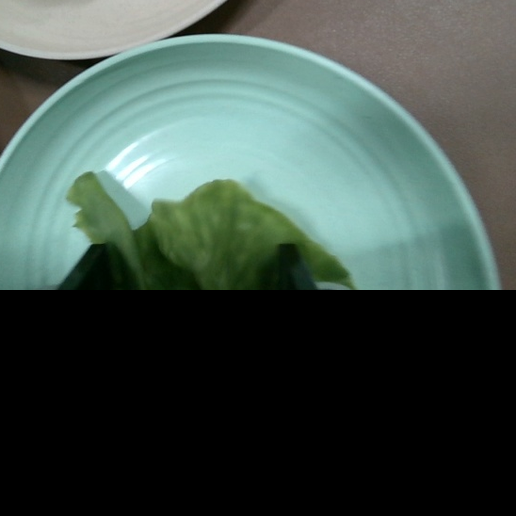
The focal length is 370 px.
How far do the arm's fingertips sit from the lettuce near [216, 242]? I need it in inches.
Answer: Distance from the fingertips to the lettuce near [216, 242]: 1.0 inches.
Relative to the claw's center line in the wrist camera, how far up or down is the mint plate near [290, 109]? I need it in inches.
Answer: In the end effector frame, the vertical misalignment between the approach axis and the mint plate near [290, 109] is 2.6 inches up.
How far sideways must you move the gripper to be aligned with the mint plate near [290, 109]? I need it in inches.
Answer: In the left-right direction, the mint plate near [290, 109] is displaced from the claw by 1.6 inches right.
